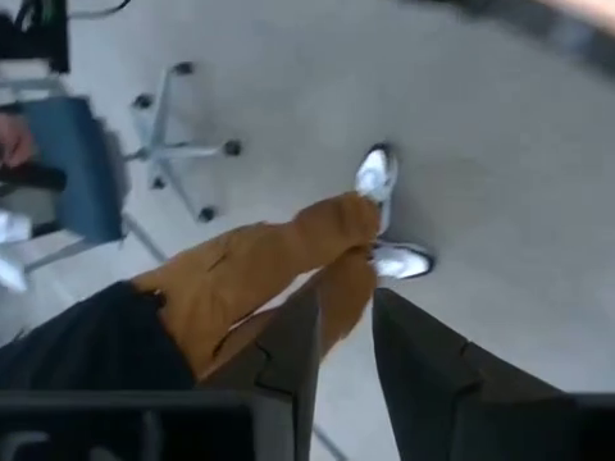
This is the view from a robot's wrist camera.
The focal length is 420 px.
How far off is point column 610, row 192 from whoever took this picture in m? Tell me briefly.
=> Roughly 0.206 meters.
how far is it point column 260, row 354 to point column 610, row 192
In m, please. Tell me briefly.
=> ~0.215 meters
camera to point column 496, row 140 distance pls
In m, please. Tell me briefly.
=> I'd say 0.233 meters.
Distance from point column 496, row 140 to point column 423, row 411 in m? Tell me briefly.
=> About 0.198 meters apart.
I need the actual distance from point column 596, row 96 to point column 145, row 202, not the on-screen one. In m, please. Tell me briefly.
=> Estimated: 0.470 meters.
